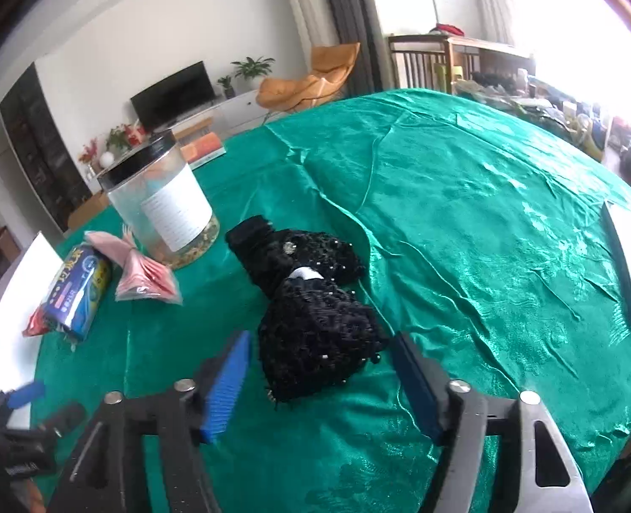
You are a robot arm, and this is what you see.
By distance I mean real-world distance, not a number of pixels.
straight-line distance the point at <353, 481> to the point at <264, 333> ... 8.6cm
distance from camera to the point at <162, 128> ... 222.1cm
the point at <220, 200> distance from lens ... 30.9cm
less depth (the point at <461, 366> vs the point at <345, 258>) ... the point at <461, 366>
the point at <264, 333> camera distance ... 12.0cm
the point at <319, 277> depth ... 13.4cm
sensor-to-point at <353, 481> distance ... 8.8cm
